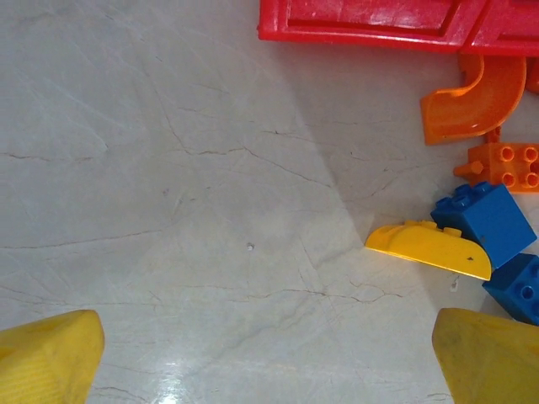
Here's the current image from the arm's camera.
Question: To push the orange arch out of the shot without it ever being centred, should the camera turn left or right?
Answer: left

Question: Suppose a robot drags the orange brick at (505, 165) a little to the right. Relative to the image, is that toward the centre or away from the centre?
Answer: away from the centre

